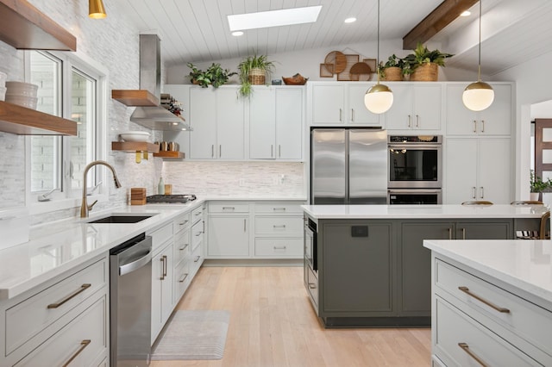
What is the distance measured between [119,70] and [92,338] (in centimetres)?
282

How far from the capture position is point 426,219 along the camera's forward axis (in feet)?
10.5

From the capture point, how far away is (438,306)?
5.75ft

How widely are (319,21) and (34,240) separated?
4.02 m

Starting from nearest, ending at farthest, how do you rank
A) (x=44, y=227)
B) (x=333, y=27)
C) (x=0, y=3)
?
1. (x=0, y=3)
2. (x=44, y=227)
3. (x=333, y=27)

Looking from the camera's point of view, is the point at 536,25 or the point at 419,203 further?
the point at 419,203

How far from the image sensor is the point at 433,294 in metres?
1.81

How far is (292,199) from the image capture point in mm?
5391

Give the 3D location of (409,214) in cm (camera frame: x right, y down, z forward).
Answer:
(104, 25, 318)

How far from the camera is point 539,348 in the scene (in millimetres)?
1095

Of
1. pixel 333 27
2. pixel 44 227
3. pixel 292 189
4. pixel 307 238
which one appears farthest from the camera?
pixel 292 189

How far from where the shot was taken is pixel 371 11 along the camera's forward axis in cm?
464

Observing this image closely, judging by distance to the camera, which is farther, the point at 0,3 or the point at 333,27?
the point at 333,27

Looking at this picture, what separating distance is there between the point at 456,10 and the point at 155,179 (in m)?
4.04

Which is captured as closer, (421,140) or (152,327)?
(152,327)

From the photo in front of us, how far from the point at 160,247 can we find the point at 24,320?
64.8 inches

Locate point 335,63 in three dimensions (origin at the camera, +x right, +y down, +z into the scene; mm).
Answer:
(848, -1727, 5820)

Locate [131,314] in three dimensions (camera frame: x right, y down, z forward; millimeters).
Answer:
(-749, 682, 2104)

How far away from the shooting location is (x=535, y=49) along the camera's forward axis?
4.73 meters

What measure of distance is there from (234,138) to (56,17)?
124 inches

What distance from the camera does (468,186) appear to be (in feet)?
17.7

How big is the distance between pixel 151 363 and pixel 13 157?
151 centimetres

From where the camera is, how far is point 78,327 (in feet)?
5.08
